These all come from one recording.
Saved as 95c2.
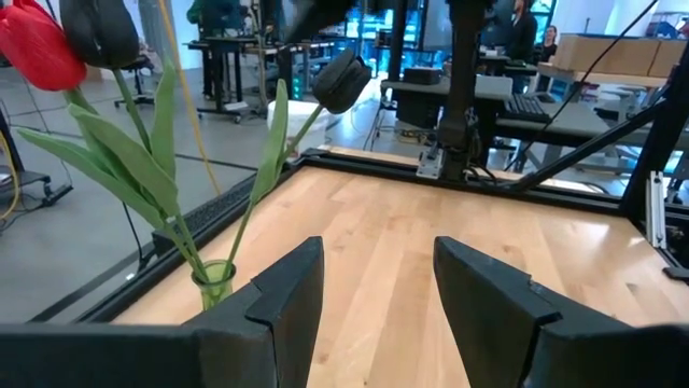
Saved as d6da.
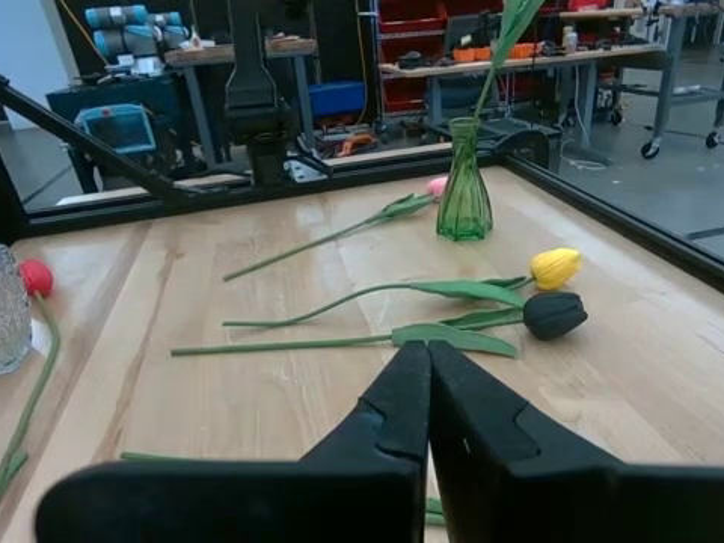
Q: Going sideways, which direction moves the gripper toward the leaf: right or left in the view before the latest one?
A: left
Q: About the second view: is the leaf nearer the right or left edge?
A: right
